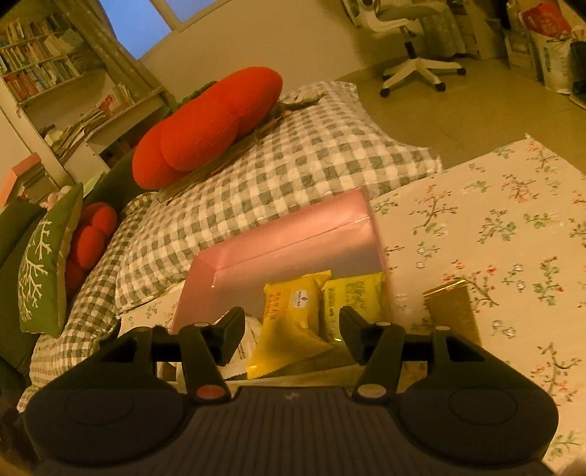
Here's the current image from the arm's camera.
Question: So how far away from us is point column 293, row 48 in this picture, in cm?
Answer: 160.4 cm.

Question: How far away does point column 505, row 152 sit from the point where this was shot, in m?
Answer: 0.272 m.

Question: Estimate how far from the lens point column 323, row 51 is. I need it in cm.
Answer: 162.1 cm.

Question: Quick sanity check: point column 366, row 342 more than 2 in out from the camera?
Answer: Yes.

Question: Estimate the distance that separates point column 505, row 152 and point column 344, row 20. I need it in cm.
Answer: 191.8 cm.

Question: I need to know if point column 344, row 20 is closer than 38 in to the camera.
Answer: No.

